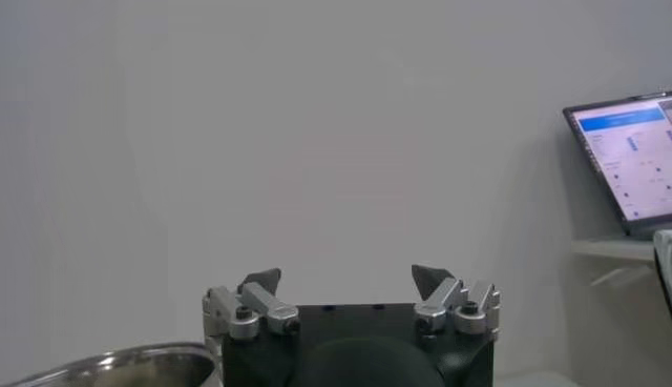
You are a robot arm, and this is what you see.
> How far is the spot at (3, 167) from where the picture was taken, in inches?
24.8 in
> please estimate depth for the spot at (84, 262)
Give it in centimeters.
62.7 cm
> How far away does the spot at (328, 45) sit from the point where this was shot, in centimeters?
67.0 cm
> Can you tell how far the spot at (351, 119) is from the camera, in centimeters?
66.6 cm
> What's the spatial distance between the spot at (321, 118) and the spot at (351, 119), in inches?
2.2 in
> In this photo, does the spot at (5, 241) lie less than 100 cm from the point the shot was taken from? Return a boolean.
true
